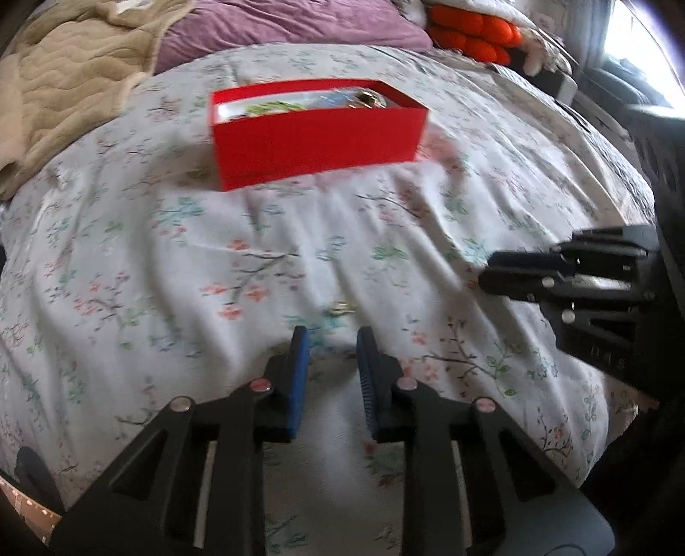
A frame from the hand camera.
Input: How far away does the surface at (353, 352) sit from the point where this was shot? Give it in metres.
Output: 0.124 metres
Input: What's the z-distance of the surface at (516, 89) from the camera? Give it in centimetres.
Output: 38.6 centimetres
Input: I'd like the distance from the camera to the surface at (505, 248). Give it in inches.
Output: 6.8 inches
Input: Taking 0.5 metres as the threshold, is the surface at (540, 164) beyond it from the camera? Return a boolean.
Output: false
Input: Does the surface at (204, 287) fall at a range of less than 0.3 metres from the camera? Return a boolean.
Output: true
